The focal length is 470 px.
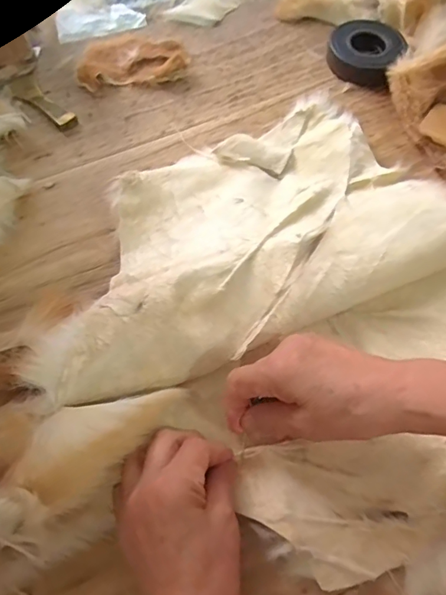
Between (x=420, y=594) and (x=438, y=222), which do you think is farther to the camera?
(x=438, y=222)

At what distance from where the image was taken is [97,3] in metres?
0.591

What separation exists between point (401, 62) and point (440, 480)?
0.414m

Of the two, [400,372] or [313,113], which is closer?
[400,372]

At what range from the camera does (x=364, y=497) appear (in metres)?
0.338

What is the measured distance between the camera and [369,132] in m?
0.512

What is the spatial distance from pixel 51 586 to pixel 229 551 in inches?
5.29

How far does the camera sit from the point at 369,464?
349mm

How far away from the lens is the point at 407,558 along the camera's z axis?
0.318 m

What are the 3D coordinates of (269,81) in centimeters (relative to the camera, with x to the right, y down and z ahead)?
(5.3, -24.7, 53.5)

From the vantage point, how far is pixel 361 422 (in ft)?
0.928

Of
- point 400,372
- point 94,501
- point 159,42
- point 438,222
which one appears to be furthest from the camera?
point 159,42

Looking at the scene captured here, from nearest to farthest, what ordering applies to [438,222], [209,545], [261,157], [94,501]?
[209,545] → [94,501] → [438,222] → [261,157]

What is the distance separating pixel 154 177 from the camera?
0.455 metres

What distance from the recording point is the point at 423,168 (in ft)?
1.588

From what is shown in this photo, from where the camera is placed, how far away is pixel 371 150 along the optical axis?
19.42 inches

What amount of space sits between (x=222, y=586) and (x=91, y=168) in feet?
1.258

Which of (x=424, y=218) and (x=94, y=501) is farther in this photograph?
(x=424, y=218)

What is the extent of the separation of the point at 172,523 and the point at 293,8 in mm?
578

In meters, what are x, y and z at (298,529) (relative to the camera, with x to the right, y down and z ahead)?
(0.051, 0.157, 0.316)

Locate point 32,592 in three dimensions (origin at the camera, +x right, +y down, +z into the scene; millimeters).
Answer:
(-126, 196, 311)

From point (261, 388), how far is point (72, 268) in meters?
0.215

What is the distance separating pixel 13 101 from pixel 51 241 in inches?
7.16
